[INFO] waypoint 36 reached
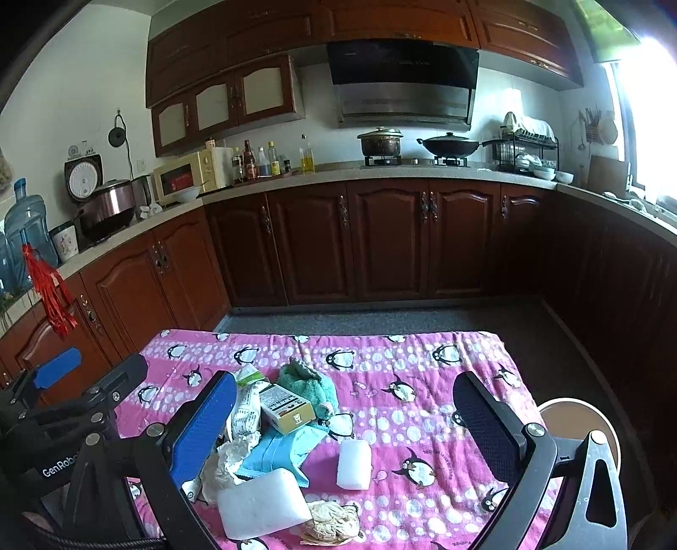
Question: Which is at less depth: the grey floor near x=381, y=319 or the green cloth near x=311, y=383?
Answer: the green cloth

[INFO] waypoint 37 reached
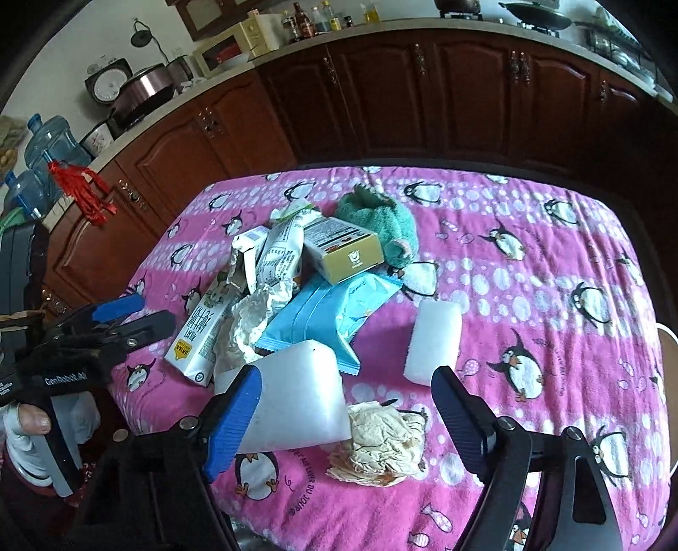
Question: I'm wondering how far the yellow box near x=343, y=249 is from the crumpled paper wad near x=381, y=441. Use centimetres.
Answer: 13.9 cm

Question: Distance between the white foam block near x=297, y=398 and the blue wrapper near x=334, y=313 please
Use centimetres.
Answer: 7.5 cm

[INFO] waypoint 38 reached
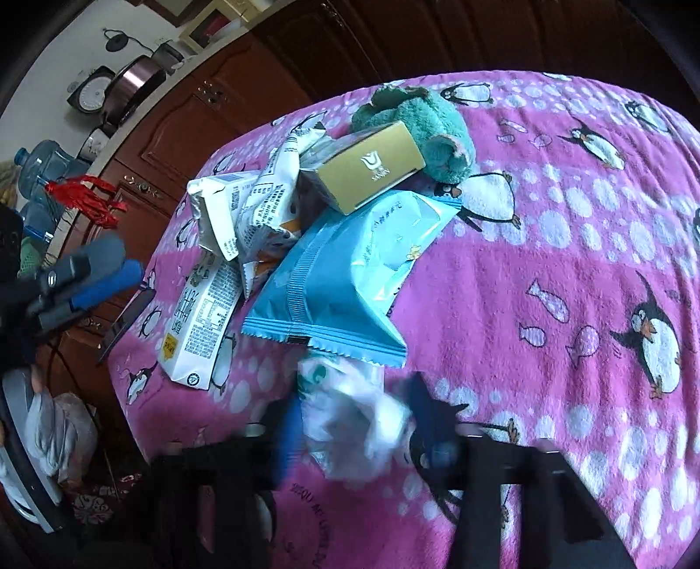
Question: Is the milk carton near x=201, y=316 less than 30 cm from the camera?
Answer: yes

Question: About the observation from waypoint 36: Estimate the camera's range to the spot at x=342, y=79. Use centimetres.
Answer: 111.6 cm

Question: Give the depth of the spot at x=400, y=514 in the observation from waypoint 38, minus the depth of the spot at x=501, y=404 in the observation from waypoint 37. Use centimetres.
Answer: -6.8 cm

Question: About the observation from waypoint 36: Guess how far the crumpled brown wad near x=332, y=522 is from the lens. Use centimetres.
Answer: 18.5 cm

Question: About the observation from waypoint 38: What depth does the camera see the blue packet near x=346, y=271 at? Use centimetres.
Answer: 10.4 cm

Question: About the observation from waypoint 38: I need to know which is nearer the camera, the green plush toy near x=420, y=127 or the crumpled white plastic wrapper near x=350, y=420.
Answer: the crumpled white plastic wrapper

